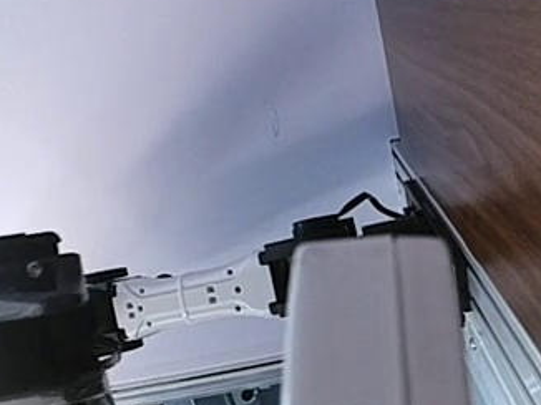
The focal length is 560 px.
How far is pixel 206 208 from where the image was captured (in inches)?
28.55

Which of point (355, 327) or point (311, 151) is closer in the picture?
point (355, 327)

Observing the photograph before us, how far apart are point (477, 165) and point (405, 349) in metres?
0.294

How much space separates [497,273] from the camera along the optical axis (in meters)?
0.328

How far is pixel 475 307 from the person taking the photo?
1.352 feet

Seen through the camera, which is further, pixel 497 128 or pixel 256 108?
pixel 256 108

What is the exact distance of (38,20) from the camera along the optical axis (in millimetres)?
653

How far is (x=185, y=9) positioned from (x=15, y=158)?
30.7 centimetres

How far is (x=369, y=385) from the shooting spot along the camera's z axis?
0.185ft

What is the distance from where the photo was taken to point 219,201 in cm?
72.0

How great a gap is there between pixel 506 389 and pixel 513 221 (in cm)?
12.9

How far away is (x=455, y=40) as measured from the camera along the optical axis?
31.3 cm

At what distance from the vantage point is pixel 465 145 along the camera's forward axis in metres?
0.346

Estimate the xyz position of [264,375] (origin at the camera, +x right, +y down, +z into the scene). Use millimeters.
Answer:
(-12, 253, 801)

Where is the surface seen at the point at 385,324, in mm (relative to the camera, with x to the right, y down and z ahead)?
(13, 14, 61)

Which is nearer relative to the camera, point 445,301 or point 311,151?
point 445,301

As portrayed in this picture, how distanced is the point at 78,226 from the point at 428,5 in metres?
0.566

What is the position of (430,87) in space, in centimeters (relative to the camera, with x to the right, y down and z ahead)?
(11.9, -8.8, 40.8)

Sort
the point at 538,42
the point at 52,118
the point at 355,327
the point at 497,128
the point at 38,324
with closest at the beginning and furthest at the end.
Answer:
the point at 355,327 → the point at 538,42 → the point at 38,324 → the point at 497,128 → the point at 52,118

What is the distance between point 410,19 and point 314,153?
285 mm

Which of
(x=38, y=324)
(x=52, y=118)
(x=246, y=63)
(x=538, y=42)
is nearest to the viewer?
(x=538, y=42)

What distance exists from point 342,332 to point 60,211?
2.447 feet

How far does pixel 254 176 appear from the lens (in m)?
0.705
